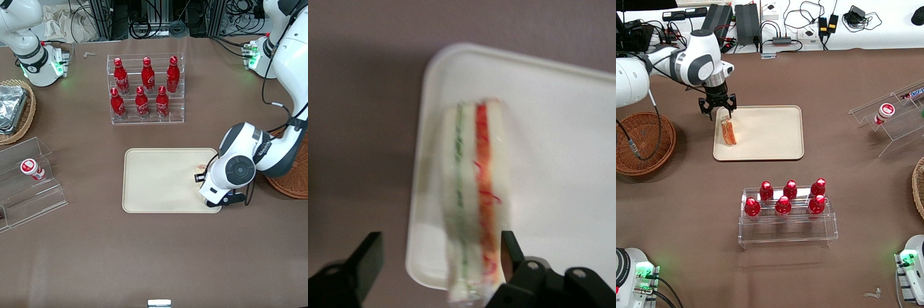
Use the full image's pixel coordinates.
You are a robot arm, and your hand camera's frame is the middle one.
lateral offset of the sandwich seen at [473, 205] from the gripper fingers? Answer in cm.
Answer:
It comes to 1.2 cm to the right.
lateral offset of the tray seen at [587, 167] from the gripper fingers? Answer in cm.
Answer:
It comes to 12.3 cm to the right.
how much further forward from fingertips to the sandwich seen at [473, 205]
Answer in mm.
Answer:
Something like 18 mm.
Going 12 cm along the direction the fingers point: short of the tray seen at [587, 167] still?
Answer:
no
